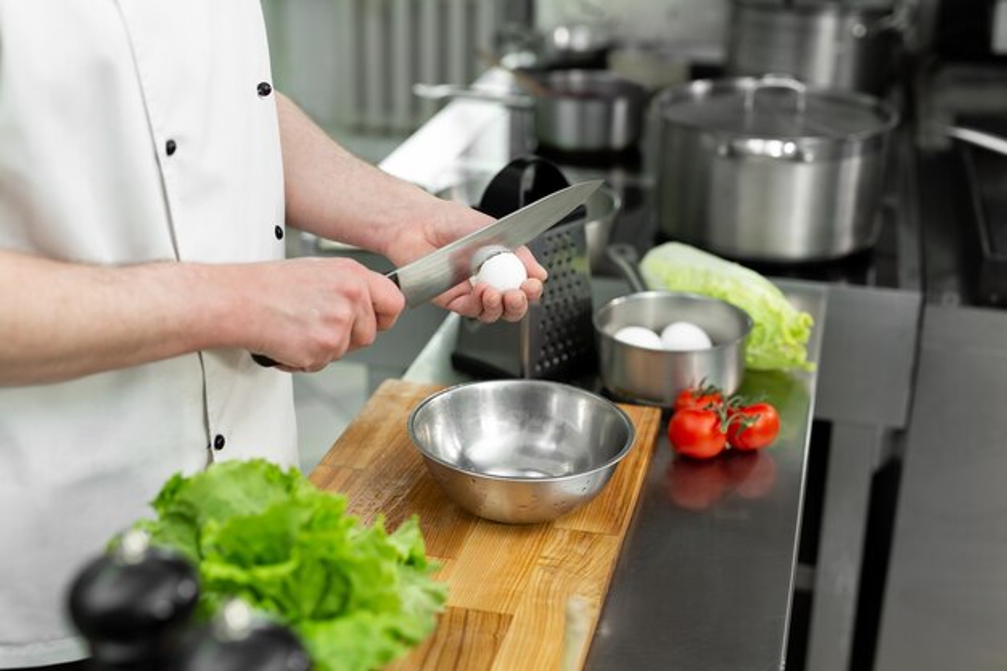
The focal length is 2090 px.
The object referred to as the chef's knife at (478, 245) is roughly 1.2 feet long.
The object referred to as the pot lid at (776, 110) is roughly 1.0 feet long.
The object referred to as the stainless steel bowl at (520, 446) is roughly 0.7 feet long.
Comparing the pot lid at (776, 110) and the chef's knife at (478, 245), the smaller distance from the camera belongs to the chef's knife.
